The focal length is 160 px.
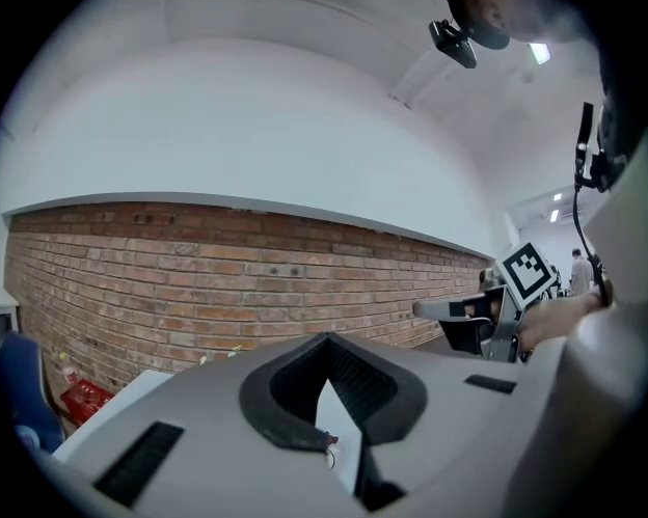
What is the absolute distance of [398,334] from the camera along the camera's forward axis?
78.4cm

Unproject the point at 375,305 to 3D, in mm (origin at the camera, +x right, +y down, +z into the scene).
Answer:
(258, 235, 749)

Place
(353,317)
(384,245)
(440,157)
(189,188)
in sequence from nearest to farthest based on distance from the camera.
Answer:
(189,188), (353,317), (384,245), (440,157)

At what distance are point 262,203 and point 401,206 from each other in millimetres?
641

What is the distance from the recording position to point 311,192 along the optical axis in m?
0.542

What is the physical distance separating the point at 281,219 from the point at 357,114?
77.7 cm

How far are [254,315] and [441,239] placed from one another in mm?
1085

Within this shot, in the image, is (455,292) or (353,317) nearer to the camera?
(353,317)

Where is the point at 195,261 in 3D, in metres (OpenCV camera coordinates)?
(-0.481, 0.008, 0.492)

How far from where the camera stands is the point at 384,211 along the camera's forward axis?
66.7 cm

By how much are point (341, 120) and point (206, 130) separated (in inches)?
24.90

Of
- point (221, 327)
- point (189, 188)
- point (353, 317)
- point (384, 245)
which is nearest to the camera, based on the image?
point (189, 188)

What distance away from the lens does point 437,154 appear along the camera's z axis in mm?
1031

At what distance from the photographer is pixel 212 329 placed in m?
0.482

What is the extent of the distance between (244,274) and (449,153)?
6.774 feet

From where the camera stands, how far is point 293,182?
0.522m

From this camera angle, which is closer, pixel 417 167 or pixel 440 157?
pixel 417 167

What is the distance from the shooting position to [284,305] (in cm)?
59.4

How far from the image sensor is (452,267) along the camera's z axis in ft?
3.558

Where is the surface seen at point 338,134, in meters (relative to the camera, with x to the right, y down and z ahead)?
(0.067, -0.594, 0.629)

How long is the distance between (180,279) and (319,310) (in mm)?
567

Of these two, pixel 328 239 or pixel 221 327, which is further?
pixel 328 239

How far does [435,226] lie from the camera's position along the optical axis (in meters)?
0.822
